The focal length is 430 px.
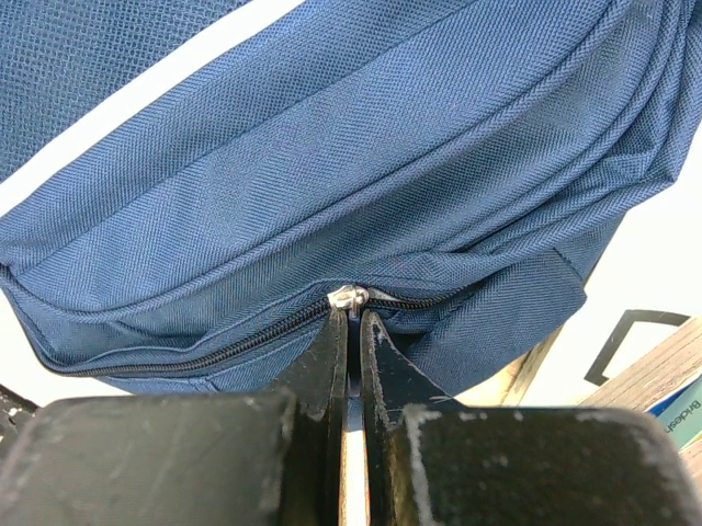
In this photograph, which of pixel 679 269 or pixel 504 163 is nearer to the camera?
pixel 504 163

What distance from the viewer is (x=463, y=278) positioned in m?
0.151

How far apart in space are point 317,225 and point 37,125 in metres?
0.088

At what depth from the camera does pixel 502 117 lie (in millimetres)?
121

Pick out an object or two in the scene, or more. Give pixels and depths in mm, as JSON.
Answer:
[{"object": "bag", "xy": [329, 143], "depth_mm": 127}]

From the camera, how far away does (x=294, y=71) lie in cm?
12.1

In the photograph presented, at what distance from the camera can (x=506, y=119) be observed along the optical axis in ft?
0.399

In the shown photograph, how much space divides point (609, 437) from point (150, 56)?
13.9 centimetres

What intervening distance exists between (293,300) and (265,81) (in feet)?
0.227

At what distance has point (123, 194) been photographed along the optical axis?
0.438 feet

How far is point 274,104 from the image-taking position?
125 millimetres

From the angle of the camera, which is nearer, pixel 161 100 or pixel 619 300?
pixel 161 100

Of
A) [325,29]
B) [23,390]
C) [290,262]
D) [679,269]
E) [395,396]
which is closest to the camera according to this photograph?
[395,396]

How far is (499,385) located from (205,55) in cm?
18.6

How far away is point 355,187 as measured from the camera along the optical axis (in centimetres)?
13.0

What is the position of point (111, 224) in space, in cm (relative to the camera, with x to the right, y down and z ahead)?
(-8.0, -1.5, 13.8)

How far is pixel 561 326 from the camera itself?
0.189 m

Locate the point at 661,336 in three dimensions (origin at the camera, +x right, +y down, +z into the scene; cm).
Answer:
(12.8, 2.8, 18.0)
